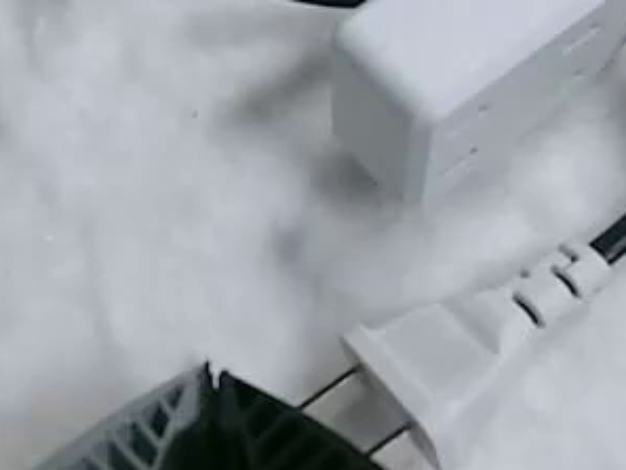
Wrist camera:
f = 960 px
* **the white two-prong plug seen at 437,357 distance from lens (centimetres):** 12.5
* **point 496,270 z-depth (centimetres):** 13.4
* **distance camera to the white outlet socket block seen at 496,30 (centimetres):** 11.1
* **Distance (the white two-prong plug seen at 437,357, the white outlet socket block seen at 496,30) (centimetres):** 4.2
* **depth of point 397,401 (centimetres):** 12.1
